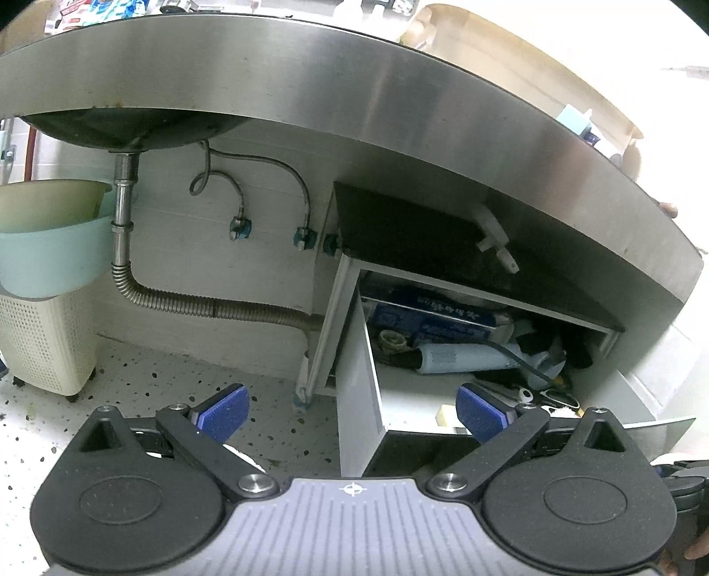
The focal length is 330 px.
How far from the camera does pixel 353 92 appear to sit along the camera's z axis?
175mm

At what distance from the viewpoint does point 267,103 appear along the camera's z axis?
175 millimetres

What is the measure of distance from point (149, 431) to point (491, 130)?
250 mm

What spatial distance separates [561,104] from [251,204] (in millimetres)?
647

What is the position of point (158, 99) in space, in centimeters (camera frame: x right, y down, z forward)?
(-13.5, -14.5, 16.2)

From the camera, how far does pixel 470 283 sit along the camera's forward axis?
34.7 centimetres

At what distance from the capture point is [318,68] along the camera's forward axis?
0.165 metres

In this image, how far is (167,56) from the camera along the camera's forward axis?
0.145 meters

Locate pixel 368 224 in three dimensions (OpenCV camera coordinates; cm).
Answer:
(1.8, -10.9, 41.6)

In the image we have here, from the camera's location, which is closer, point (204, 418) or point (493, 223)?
point (204, 418)

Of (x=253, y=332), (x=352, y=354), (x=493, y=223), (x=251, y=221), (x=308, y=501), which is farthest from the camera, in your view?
(x=253, y=332)

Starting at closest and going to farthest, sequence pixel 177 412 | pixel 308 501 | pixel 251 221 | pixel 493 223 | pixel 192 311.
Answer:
pixel 308 501
pixel 177 412
pixel 493 223
pixel 192 311
pixel 251 221

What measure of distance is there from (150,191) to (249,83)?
0.646m

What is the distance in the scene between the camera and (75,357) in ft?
1.833

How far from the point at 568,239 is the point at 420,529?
2.367ft

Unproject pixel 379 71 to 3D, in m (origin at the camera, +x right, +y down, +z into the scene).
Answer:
(0.015, -0.150, 0.168)

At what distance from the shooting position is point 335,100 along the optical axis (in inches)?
7.00

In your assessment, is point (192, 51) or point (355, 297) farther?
point (355, 297)

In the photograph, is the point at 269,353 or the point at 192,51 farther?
the point at 269,353

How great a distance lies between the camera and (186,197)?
2.177 feet

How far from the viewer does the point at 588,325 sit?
1.297ft

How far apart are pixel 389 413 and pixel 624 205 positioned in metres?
0.322

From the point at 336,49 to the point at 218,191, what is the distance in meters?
0.601
